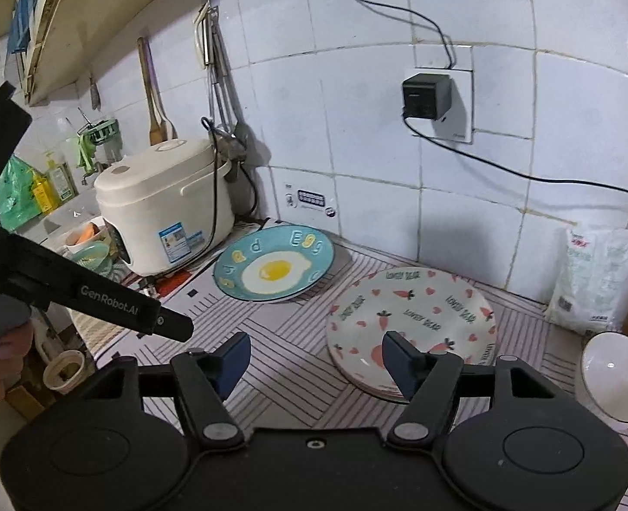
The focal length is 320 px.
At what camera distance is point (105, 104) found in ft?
3.11

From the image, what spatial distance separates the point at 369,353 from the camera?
364 millimetres

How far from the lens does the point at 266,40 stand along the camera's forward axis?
1.471 ft

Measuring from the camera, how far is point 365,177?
49.3 cm

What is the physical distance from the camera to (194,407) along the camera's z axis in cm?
6.3

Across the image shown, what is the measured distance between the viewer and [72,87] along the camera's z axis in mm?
1077

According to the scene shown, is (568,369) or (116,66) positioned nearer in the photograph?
(568,369)

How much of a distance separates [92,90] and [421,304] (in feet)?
4.56

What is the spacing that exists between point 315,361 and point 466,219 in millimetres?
283

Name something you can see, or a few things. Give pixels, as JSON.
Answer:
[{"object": "white bowl", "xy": [616, 382]}]

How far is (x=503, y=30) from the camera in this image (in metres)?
0.25

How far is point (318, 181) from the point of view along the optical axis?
556mm

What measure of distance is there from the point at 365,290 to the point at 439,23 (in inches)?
14.47

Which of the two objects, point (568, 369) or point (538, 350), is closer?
point (568, 369)

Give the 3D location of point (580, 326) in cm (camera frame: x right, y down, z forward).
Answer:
(35.3, 9.1, 31.4)

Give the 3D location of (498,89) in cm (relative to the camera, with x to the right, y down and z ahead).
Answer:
(21.6, -19.7, 30.0)

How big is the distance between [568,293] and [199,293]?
1.808 ft

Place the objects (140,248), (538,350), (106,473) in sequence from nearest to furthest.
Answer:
1. (106,473)
2. (538,350)
3. (140,248)
